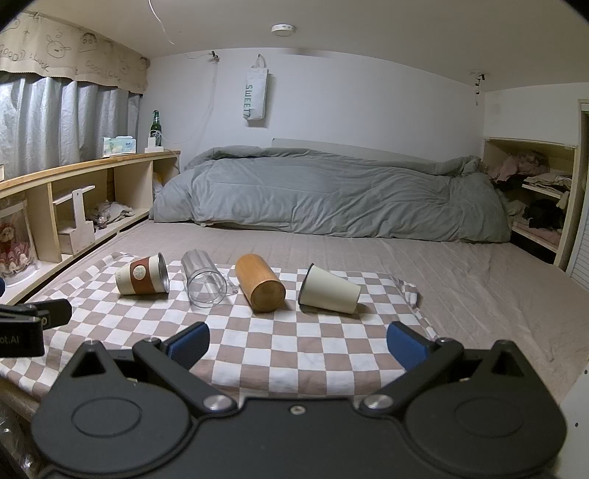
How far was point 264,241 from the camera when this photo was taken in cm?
107.4

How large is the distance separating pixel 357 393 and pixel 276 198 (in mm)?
971

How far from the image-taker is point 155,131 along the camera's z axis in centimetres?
133.3

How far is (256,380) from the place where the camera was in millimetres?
341

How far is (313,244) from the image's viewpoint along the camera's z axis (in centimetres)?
108.7

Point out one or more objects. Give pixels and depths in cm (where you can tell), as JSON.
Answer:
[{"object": "cream metal cup", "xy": [328, 286], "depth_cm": 48.8}, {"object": "wooden cup", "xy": [260, 283], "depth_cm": 46.9}, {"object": "checkered cloth", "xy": [295, 350], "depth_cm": 40.1}, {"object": "brown sleeve", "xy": [143, 279], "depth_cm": 46.6}, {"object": "clear glass", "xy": [204, 282]}, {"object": "beige mattress", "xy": [460, 280], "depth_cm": 84.0}]

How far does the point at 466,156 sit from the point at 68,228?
6.841ft

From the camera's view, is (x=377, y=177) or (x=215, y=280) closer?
(x=215, y=280)

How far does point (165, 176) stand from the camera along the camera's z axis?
57.71 inches

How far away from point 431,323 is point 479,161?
1422 millimetres

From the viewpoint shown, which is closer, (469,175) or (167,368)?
(167,368)

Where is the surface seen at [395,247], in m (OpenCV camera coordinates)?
(0.396, -0.031, 1.107)

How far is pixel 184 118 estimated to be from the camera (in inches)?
54.30

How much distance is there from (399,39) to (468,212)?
966mm

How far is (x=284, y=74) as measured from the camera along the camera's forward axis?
131.7cm

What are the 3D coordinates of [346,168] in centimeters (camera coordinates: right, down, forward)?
(23.9, -45.1, 137.5)

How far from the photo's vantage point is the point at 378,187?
1317 millimetres
